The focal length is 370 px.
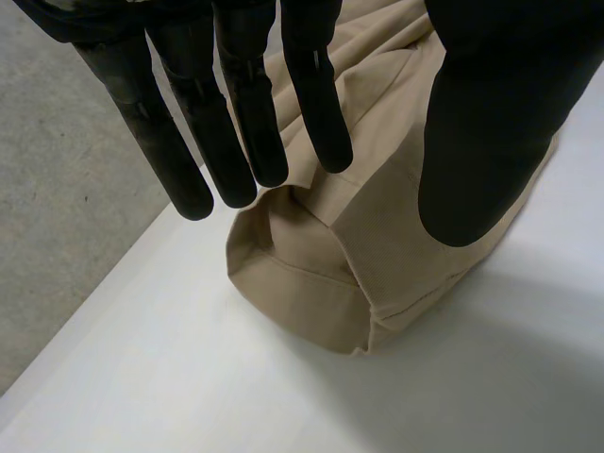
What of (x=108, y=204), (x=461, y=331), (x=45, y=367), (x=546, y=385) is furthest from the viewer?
(x=108, y=204)

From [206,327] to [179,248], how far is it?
0.173 metres

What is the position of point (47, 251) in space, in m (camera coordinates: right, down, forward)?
(-0.384, 0.033, 0.553)

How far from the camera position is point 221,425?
19.5 centimetres

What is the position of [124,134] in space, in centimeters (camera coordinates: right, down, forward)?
(-28.4, -15.2, 58.6)

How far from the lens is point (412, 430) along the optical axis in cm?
14.8

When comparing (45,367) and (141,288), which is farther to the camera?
(45,367)

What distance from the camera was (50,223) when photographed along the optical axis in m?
0.550

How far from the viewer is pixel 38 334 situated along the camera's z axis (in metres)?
0.559

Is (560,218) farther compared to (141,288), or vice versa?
(141,288)

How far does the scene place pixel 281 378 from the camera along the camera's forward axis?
0.196m

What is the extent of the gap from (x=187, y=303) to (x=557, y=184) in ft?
0.880

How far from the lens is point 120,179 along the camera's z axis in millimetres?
591

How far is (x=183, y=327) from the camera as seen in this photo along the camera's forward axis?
279 mm

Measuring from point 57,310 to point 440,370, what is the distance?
604mm

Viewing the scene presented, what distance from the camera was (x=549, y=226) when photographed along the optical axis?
183 mm

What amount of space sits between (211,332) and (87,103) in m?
0.478
